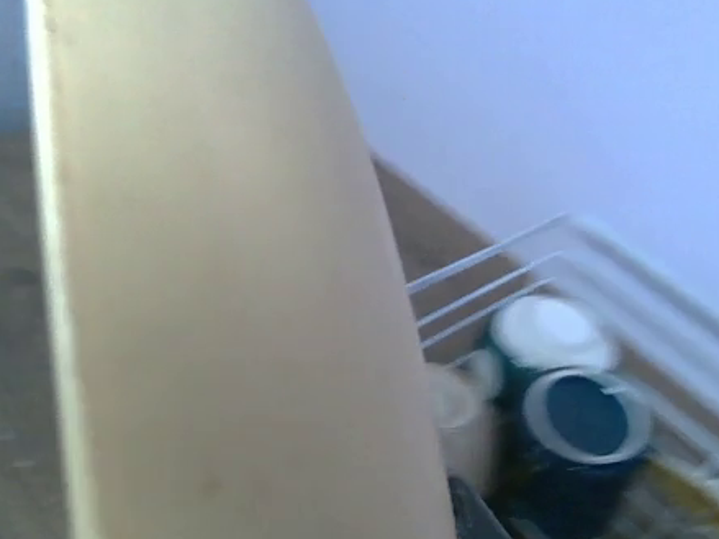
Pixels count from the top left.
Query: What depth does the camera see the spot at pixel column 225, row 174 at (centimeters)?
Result: 6.2 cm or so.
Query: Please tell me the depth of the spot at pixel column 418, row 49 as seen from the camera. Report lengths in centimeters.
Result: Maybe 66.3 cm.
Query: What is the depth value of the spot at pixel column 462, row 148 (centimeters)?
Result: Maybe 67.1 cm.
Query: Straight-line distance, the spot at pixel column 418, row 49 to the spot at pixel column 462, row 148 (centimeters)?
Result: About 11.1 cm, straight-line.
Query: In this picture, how far from the camera is the spot at pixel column 398, row 235 (centimeters)?
Result: Approximately 67.1 cm.
Query: How long would a straight line from the spot at pixel column 13, row 379 to the spot at pixel column 398, row 235 be (centimeters)?
Result: About 37.7 cm apart.
